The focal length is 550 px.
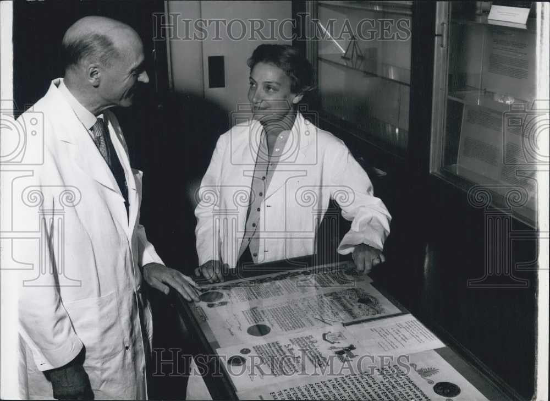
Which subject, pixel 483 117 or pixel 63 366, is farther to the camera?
pixel 483 117

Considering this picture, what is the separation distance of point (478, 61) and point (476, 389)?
1.53 metres

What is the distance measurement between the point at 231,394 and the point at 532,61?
1.57 m

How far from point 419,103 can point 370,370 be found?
4.72 ft

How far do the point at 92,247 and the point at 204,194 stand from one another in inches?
21.3

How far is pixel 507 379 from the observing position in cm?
142

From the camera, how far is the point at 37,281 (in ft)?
3.89

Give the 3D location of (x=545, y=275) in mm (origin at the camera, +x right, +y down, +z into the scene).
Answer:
(611, 170, 1235)

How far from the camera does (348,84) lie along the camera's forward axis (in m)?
3.14

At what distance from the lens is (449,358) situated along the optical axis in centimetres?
113

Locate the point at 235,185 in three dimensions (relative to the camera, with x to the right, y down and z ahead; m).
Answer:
(-0.13, -0.05, 1.82)

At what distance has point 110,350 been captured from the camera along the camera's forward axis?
55.6 inches

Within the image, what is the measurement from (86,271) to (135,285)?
18 centimetres

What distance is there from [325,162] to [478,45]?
2.81 feet

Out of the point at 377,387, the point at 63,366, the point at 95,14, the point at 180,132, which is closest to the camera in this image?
the point at 377,387

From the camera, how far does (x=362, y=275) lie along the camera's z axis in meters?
1.48

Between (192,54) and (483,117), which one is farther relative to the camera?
(192,54)

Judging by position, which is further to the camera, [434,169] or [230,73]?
[230,73]

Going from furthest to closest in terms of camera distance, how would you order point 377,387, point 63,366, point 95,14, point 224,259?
point 95,14
point 224,259
point 63,366
point 377,387

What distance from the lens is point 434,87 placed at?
2232 millimetres

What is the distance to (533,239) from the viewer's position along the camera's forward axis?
181 cm

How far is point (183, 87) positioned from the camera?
289 centimetres

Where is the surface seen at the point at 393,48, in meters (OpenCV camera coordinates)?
(0.59, -0.75, 2.72)
